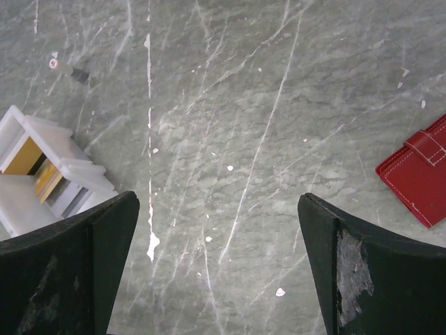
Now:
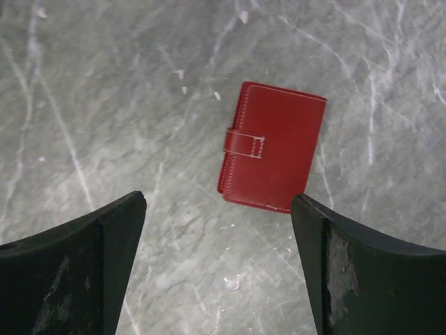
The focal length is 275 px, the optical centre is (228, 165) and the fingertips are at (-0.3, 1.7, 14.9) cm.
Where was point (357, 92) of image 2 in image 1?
out of view
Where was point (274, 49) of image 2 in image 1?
out of view
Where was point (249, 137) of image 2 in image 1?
[438, 145]
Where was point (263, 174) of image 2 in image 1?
[428, 179]
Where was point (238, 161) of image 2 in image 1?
[412, 157]
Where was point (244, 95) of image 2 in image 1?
out of view
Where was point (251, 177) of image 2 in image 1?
[414, 176]
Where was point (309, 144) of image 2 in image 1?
out of view
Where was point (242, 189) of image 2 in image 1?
[400, 181]
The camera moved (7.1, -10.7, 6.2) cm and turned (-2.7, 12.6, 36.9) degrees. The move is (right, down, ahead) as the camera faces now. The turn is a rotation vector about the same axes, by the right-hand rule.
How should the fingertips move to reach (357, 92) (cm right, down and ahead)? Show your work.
Same point in image 1: out of view, so can't triangulate
Estimated depth ≈ 24.9 cm
Right of the camera = (x - centre x) * depth / focal length = (357 - 228) * 24.9 / 275 = 11.7 cm
Down from the camera = (y - centre y) * depth / focal length = (92 - 165) * 24.9 / 275 = -6.6 cm
From the fingertips = (right, down, depth) - fingertips = (11.7, -6.6, 24.9) - (-0.3, 1.7, 14.9) = (12.0, -8.3, 10.0) cm
Would the fingertips close on that exact spot? no
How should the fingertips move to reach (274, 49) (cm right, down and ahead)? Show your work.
Same point in image 1: out of view, so can't triangulate
Estimated depth ≈ 25.0 cm
Right of the camera = (x - centre x) * depth / focal length = (274 - 228) * 25.0 / 275 = 4.2 cm
Down from the camera = (y - centre y) * depth / focal length = (49 - 165) * 25.0 / 275 = -10.5 cm
From the fingertips = (right, down, depth) - fingertips = (4.2, -10.5, 25.0) - (-0.3, 1.7, 14.9) = (4.5, -12.2, 10.1) cm
Would the fingertips close on that exact spot? no
